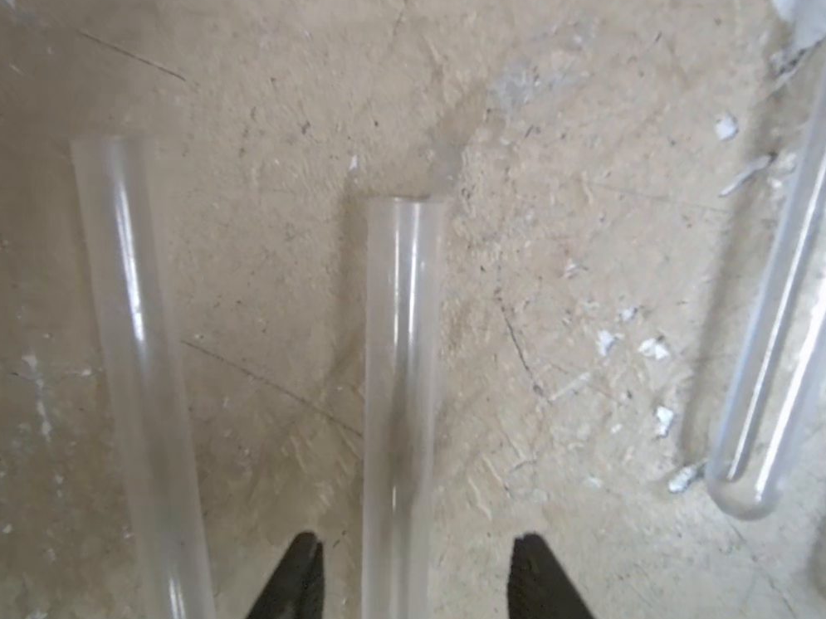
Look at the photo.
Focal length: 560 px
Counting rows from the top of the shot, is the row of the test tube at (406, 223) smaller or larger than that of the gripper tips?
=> smaller
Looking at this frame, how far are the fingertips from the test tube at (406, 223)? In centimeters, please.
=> 6.1
